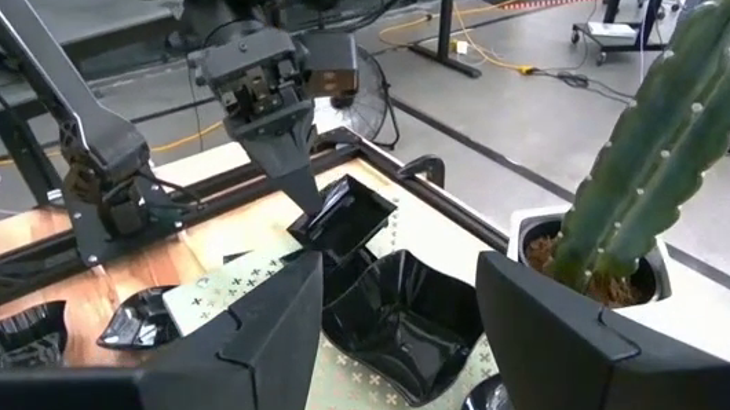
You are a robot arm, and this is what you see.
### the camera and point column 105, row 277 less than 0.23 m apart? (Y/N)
N

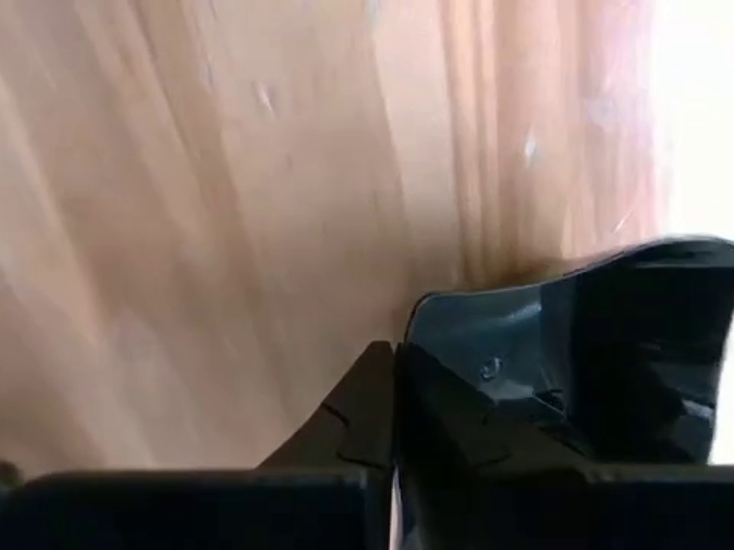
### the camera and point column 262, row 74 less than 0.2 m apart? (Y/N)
Y

